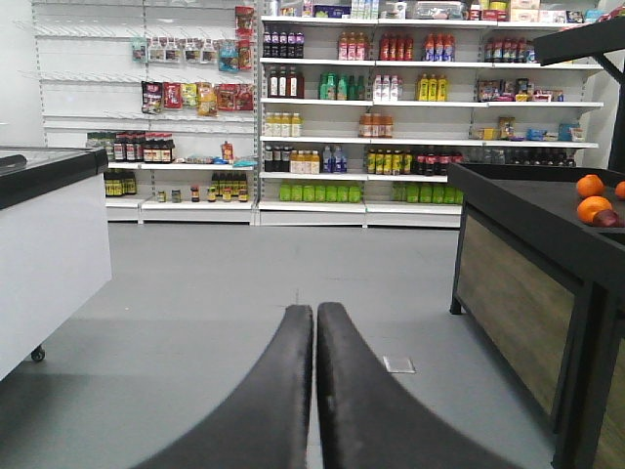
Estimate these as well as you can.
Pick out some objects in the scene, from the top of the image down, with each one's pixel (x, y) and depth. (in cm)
- hanging snack bag: [244, 15], 385.5 cm
- hanging snack bag: [139, 45], 392.2 cm
- hanging snack bag: [244, 50], 392.4 cm
- hanging snack bag: [208, 52], 394.0 cm
- hanging snack bag: [228, 57], 393.5 cm
- yellow bottle: [433, 81], 378.5 cm
- yellow bottle: [442, 83], 378.2 cm
- hanging snack bag: [152, 92], 398.0 cm
- yellow bottle: [422, 92], 381.0 cm
- hanging snack bag: [245, 93], 400.1 cm
- hanging snack bag: [227, 94], 400.0 cm
- hanging snack bag: [189, 96], 399.5 cm
- hanging snack bag: [173, 99], 400.2 cm
- hanging snack bag: [207, 103], 401.0 cm
- orange fruit: [591, 185], 177.7 cm
- orange fruit: [619, 191], 178.9 cm
- orange fruit: [589, 206], 140.6 cm
- black produce display stand: [546, 286], 146.6 cm

